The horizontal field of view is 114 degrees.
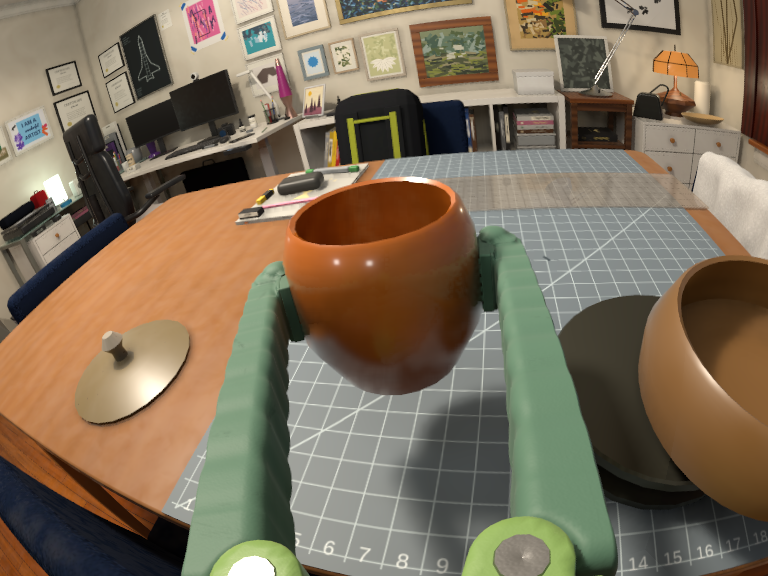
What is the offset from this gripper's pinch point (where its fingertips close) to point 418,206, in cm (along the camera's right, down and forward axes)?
(2.0, -4.4, 0.6)

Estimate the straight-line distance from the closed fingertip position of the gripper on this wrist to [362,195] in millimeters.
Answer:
53

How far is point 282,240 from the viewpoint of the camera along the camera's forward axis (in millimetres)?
637

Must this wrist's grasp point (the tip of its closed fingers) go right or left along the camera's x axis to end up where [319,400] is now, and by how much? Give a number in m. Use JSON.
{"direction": "left", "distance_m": 0.060}

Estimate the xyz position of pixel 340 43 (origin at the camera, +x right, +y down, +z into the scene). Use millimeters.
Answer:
(-274, -1540, 2091)

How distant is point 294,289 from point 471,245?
8.9 centimetres

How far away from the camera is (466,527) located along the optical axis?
21.4 cm

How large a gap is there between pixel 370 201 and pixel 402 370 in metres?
0.11

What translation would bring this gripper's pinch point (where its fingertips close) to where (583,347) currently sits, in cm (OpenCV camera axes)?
(14.6, 5.2, 2.6)

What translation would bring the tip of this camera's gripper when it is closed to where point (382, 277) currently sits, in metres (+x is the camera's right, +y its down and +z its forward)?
(-0.003, 0.003, -0.071)

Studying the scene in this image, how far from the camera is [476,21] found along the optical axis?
1.84m

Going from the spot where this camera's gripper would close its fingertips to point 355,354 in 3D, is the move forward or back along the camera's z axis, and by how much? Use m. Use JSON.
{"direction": "back", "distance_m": 0.049}

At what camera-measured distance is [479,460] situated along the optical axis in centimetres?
25.5

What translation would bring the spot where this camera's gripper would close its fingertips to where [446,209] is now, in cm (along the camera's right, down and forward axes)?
(3.5, -3.9, -1.0)

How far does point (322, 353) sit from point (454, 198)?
0.343 feet

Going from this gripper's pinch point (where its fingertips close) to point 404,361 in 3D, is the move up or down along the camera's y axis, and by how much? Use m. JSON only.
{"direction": "down", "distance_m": 0.043}

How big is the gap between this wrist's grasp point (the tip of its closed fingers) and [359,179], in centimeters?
64.4

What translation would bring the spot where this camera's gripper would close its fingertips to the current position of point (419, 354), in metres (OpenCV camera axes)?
(0.015, 0.039, -0.050)

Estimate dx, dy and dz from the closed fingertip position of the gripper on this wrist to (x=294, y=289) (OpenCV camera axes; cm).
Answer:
(-4.7, 0.8, -4.5)

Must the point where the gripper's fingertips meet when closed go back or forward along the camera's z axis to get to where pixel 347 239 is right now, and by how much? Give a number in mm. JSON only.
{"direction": "forward", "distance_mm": 21}
